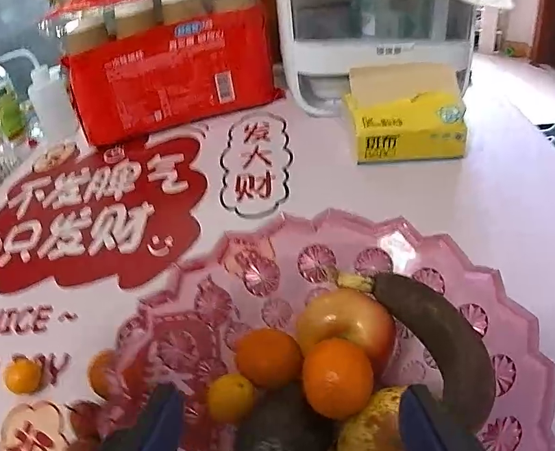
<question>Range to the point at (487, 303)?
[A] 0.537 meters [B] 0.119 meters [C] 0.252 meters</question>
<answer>[C] 0.252 meters</answer>
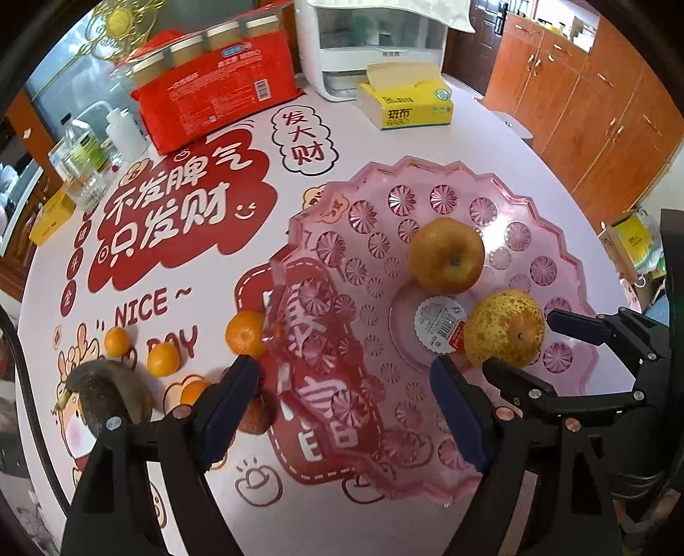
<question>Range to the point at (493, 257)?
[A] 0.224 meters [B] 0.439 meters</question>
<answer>[A] 0.224 meters</answer>
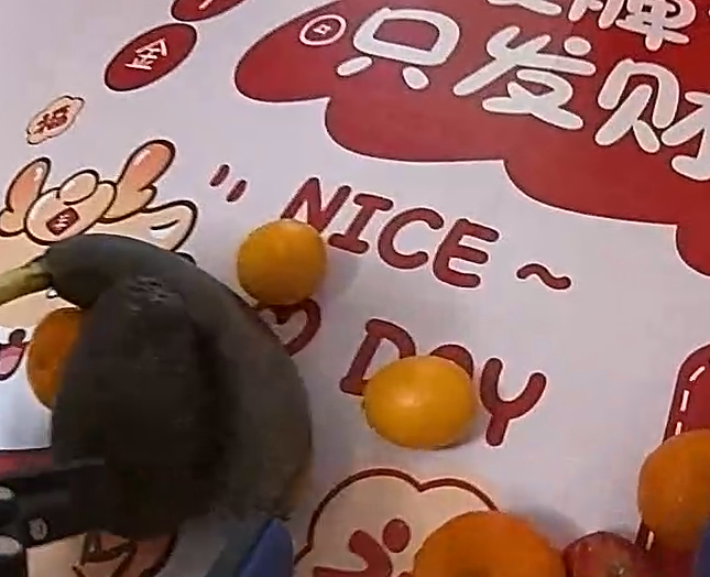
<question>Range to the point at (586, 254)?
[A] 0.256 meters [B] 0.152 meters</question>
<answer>[A] 0.256 meters</answer>
